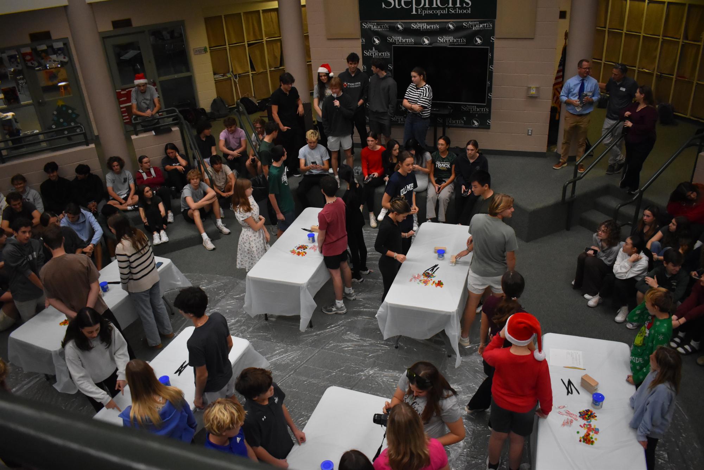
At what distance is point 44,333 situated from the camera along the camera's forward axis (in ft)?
16.9

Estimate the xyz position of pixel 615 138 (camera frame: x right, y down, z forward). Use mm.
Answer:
(3549, -1292, 7539)

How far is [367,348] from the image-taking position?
5.53 m

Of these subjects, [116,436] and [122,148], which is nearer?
[116,436]

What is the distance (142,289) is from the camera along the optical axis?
17.3 feet

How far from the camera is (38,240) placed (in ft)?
19.4

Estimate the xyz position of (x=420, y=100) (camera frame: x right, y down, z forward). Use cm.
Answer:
(98, -191, 797)

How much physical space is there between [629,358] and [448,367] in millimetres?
1559

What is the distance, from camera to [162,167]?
8.50 meters

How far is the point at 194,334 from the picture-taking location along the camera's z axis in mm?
3857

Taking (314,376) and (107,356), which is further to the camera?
(314,376)

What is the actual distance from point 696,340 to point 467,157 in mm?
3163

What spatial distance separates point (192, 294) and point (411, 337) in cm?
242

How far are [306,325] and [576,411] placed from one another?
9.14 feet

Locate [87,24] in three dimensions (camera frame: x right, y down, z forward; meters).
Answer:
(-3.78, -3.00, 8.00)

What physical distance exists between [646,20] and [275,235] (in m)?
8.68

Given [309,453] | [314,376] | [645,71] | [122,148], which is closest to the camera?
[309,453]

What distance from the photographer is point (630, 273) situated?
5.50 m

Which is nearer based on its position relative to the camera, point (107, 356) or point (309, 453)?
point (309, 453)

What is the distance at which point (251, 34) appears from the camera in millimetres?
13344

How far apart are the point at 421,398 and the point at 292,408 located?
75.4 inches

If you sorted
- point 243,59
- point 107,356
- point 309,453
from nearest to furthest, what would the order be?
1. point 309,453
2. point 107,356
3. point 243,59

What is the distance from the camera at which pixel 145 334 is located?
19.6ft
